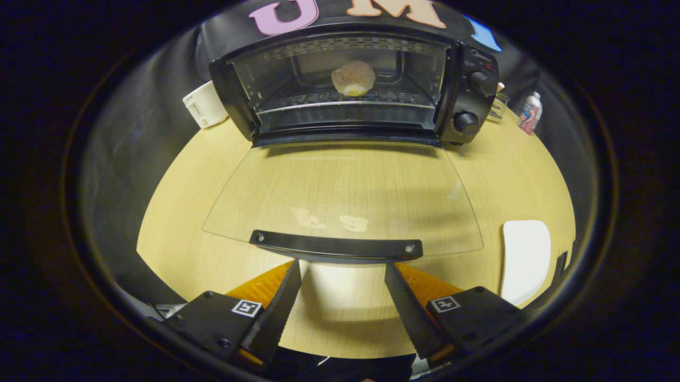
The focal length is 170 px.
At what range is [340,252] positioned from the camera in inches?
5.34

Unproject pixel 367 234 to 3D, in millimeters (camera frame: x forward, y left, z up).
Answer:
(158, -22, -39)

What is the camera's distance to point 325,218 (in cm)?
16.8

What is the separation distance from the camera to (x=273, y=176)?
0.655ft

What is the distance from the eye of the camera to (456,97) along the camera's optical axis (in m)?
0.13

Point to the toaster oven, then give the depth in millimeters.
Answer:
[350, 79], 160 millimeters

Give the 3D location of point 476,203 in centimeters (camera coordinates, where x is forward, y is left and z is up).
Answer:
(16.8, -16.2, -0.8)

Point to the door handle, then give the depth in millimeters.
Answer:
(336,246), 139 millimeters

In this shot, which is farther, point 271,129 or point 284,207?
point 271,129

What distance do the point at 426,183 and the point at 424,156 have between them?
0.159 ft

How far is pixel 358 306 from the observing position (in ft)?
0.41

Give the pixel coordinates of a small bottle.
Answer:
(531, 112)

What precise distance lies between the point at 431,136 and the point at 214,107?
514 mm

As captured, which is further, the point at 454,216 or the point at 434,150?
the point at 434,150

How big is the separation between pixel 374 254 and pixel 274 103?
27.7cm

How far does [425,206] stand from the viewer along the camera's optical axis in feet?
0.56

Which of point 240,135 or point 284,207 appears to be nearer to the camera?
point 284,207

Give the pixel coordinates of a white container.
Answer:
(204,104)

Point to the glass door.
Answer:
[346,196]

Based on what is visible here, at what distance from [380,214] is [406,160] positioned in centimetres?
8.9

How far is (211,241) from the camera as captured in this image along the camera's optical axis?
15.8 cm

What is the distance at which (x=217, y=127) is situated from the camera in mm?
320
